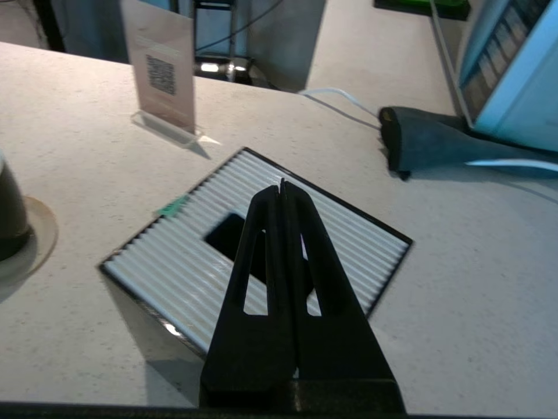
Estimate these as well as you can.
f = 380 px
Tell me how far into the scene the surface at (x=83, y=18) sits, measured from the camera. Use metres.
roughly 1.559 m
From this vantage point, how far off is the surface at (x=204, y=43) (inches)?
roughly 52.0 in
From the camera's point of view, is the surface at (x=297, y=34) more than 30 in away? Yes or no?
yes
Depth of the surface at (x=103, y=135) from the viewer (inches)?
roughly 18.9 in
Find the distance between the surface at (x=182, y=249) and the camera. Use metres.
roughly 0.211 m
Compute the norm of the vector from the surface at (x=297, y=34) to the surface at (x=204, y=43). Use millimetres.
roughly 403 mm
